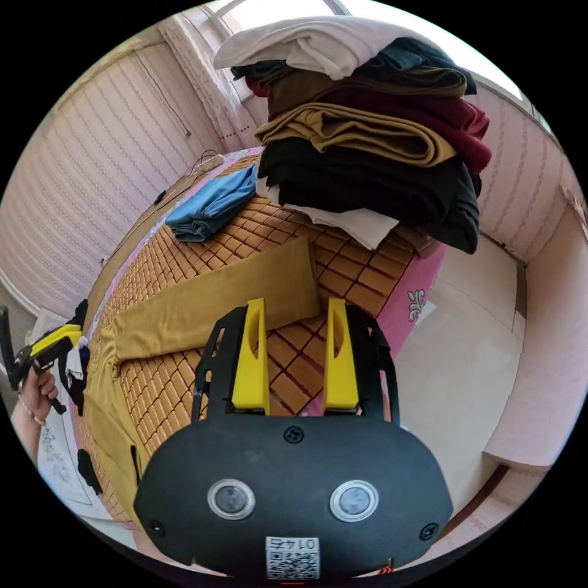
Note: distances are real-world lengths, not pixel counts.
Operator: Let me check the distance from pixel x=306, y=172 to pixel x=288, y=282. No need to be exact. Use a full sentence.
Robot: Measured point to point, pixel x=306, y=172 and pixel x=288, y=282 are 13 cm apart.
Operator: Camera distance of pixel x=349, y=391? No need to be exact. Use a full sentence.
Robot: In camera coordinates, pixel x=349, y=391 has a depth of 6 cm.
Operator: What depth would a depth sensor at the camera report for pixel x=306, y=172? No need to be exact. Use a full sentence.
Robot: In this image, the depth of pixel x=306, y=172 is roughly 16 cm.
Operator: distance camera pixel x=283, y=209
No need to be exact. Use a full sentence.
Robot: The camera is separated from pixel x=283, y=209 by 32 cm.
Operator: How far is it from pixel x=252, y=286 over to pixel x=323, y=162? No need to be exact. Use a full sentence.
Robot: The direct distance between pixel x=252, y=286 and pixel x=323, y=162 works out to 18 cm.
